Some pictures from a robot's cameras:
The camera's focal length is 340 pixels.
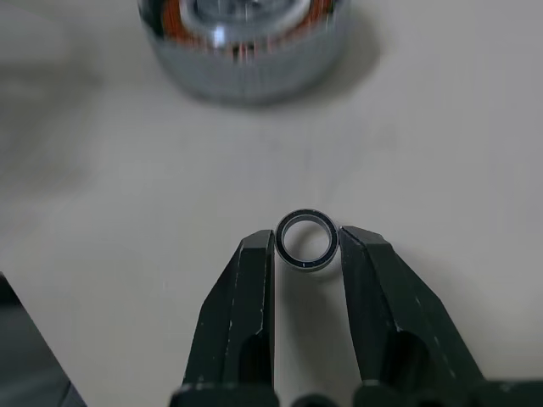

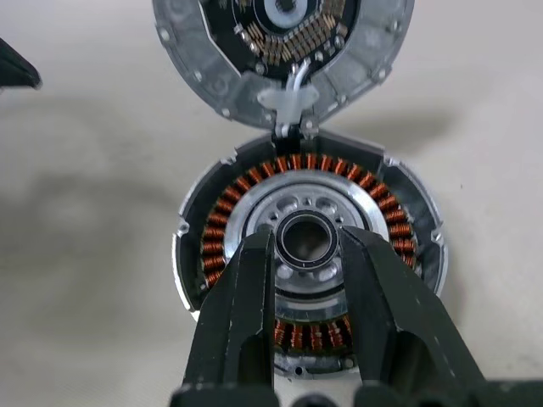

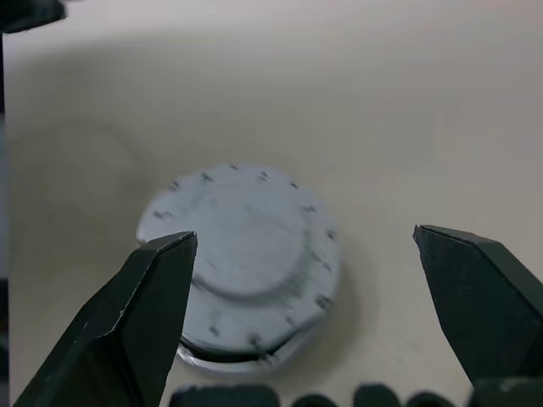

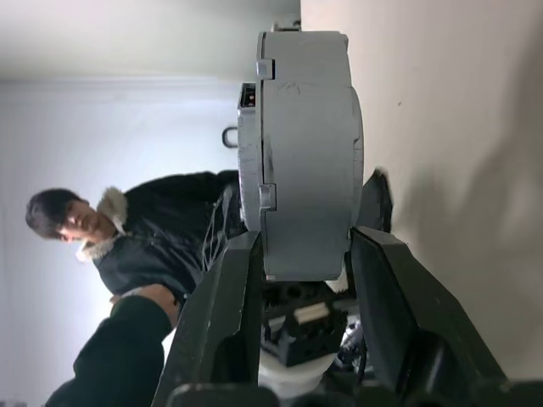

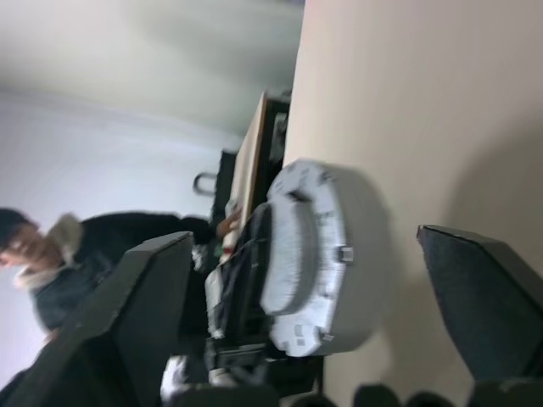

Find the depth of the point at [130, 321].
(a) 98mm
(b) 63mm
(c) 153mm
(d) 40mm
b
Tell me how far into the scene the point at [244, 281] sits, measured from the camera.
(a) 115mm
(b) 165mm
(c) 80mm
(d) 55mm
b
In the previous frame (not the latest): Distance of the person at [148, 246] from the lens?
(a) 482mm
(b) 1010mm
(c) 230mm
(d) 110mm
b
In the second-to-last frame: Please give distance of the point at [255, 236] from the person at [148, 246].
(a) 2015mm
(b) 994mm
b
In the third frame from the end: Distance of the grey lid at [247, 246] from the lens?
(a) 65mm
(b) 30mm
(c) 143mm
c
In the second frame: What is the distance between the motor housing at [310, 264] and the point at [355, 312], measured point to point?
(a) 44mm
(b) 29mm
b
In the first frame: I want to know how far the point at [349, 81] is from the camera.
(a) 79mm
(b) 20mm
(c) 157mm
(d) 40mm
c
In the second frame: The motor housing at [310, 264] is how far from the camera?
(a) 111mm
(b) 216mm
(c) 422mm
a
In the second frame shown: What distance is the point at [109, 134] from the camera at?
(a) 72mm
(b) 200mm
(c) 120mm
b
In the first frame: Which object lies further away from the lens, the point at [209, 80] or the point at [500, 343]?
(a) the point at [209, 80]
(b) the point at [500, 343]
a
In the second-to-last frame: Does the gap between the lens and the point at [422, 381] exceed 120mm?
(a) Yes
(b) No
b
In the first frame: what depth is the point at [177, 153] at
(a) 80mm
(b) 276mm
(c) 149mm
c
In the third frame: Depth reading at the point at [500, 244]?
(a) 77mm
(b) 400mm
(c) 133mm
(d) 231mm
a
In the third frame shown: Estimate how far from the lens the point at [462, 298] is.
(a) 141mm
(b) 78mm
b
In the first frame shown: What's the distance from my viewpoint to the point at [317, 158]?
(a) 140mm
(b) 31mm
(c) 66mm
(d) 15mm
a
